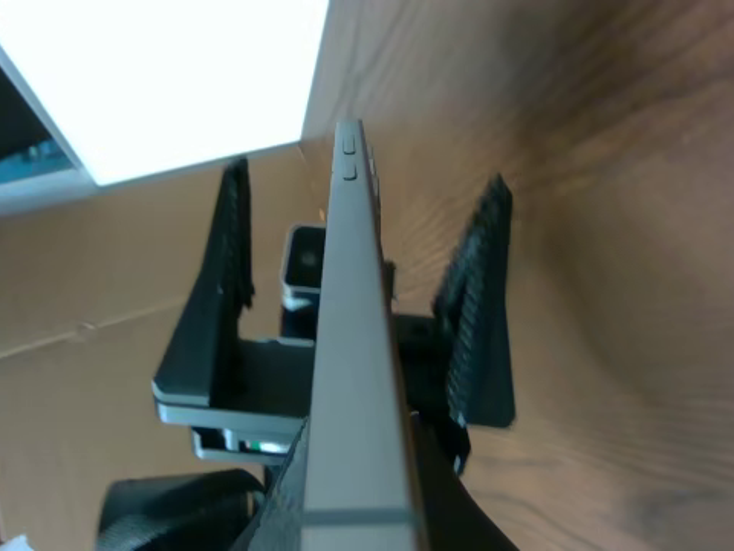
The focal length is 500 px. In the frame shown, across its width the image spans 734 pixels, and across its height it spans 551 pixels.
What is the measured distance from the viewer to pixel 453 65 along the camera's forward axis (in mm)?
376

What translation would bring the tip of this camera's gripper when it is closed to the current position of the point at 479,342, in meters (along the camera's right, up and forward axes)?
(0.038, 0.014, 0.058)

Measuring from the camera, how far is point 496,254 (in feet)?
0.49

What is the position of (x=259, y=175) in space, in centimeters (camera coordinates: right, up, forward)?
(-18.2, 16.9, 82.9)

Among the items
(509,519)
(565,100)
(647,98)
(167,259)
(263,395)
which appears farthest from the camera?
(167,259)

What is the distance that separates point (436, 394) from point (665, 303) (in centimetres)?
14.9

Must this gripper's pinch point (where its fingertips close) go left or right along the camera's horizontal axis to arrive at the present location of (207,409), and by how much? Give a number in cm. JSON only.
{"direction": "left", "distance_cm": 4.6}

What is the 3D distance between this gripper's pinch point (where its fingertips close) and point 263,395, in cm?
8.1

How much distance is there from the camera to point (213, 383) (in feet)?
0.51

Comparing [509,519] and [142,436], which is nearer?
[509,519]

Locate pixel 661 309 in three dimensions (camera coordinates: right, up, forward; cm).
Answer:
(15.6, -1.8, 26.9)

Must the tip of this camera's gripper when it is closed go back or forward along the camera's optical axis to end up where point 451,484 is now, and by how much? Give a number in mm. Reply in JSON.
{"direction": "back", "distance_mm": 24}

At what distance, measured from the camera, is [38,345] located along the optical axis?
692 mm

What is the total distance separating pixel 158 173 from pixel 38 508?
20.11 inches

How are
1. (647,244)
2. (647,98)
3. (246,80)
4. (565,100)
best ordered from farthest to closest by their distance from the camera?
(246,80) → (565,100) → (647,244) → (647,98)

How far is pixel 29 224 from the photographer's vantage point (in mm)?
725

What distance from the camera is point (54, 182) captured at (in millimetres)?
745

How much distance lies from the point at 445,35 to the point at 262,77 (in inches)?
13.65

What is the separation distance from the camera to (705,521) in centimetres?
28.2

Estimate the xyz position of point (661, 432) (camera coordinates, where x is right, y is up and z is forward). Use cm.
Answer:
(17.0, -9.1, 29.3)

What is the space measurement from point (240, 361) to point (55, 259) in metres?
0.69

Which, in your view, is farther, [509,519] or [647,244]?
[509,519]

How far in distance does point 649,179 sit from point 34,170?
82.4cm

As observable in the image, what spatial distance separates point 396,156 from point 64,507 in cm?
63.8

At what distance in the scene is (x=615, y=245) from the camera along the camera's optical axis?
0.28m

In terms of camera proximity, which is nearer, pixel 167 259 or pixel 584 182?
pixel 584 182

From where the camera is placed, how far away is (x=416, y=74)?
1.409 feet
